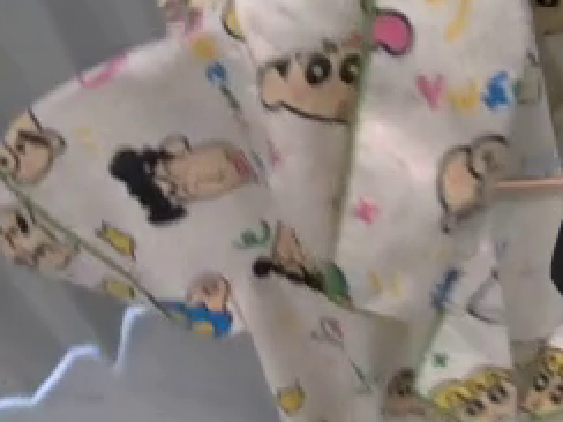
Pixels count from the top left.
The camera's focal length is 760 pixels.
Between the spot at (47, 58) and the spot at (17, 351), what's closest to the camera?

spot at (47, 58)

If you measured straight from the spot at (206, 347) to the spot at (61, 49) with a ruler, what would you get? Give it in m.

0.69

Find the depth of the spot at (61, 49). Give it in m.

1.30

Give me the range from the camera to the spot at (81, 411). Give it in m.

1.55

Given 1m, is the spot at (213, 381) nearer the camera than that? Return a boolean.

false

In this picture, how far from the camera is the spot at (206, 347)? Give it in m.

1.60

